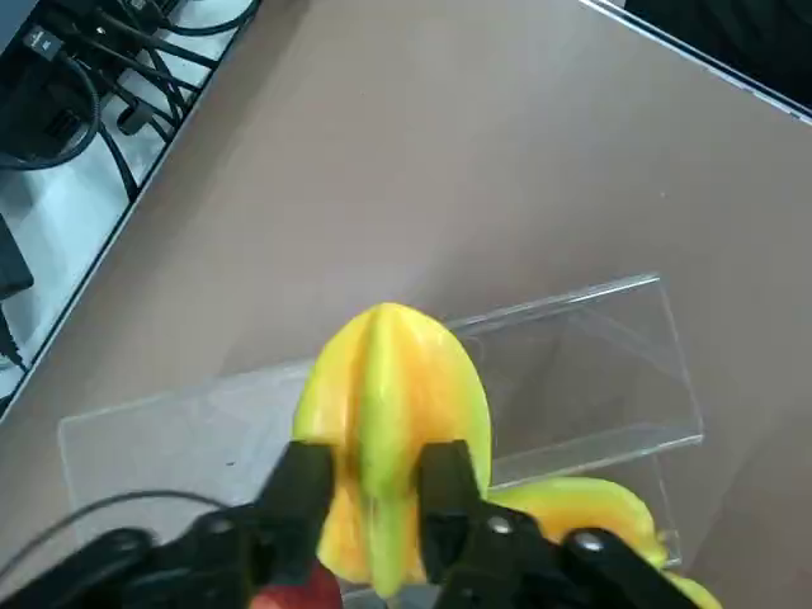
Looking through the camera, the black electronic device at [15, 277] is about 13.9 inches away.
